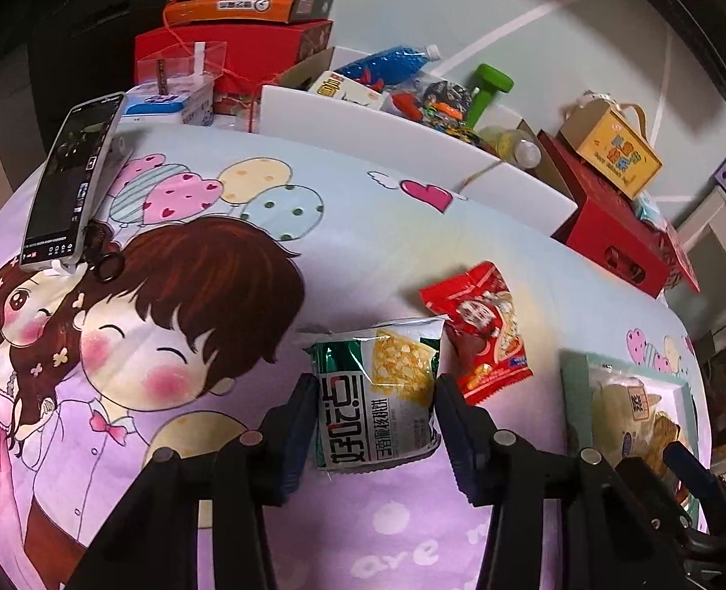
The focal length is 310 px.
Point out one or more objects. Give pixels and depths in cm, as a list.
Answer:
- cartoon-print cloth (227, 201): 20.5 cm

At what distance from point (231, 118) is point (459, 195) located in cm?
36.8

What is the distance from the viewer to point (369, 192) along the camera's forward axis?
0.817ft

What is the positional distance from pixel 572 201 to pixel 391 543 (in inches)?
15.91

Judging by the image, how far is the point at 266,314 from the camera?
16.8 centimetres

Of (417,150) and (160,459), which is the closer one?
(160,459)

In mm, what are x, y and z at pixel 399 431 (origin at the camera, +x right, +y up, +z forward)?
(14, -54, 112)

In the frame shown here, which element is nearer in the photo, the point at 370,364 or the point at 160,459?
the point at 160,459

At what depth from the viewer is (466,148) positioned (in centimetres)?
28.8

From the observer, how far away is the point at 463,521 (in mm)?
130

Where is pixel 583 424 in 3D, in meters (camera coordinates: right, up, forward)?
(0.159, -0.093, 0.162)

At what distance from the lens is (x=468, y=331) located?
0.157 meters

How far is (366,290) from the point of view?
0.196 m

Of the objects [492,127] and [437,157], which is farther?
[492,127]

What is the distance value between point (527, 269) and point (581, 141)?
39.0 centimetres

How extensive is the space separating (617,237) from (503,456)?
494mm

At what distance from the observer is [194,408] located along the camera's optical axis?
0.128 meters

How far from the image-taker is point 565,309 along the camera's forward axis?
25.0 cm
